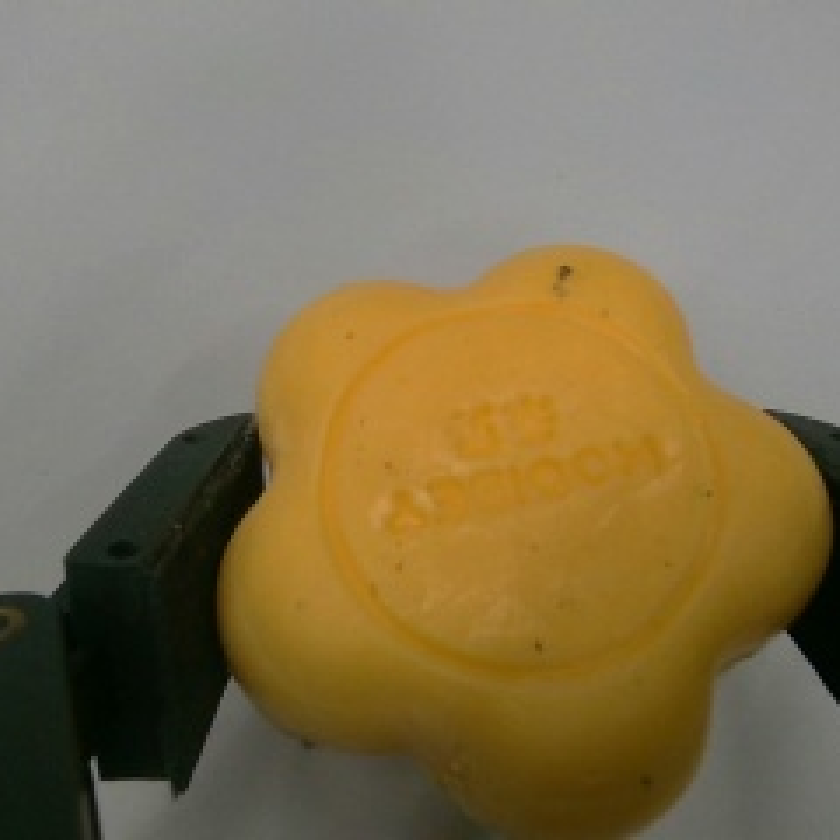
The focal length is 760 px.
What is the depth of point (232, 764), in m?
0.110
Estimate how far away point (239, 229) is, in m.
0.139
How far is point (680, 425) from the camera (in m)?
0.072
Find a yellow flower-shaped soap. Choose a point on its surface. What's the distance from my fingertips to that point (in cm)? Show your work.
Where the fingertips would meet: pixel (492, 470), depth ≈ 11.4 cm
Yellow flower-shaped soap: pixel (533, 537), depth ≈ 6.7 cm
Ahead = object depth − fingertip depth = 6.7 − 11.4 = -4.7 cm
Right of the fingertips ≈ 0.0 cm
Down from the fingertips ≈ 0.3 cm
Distance = √(ahead² + right² + down²) = √((-4.7)² + 0.0² + 0.3²) = 4.7 cm
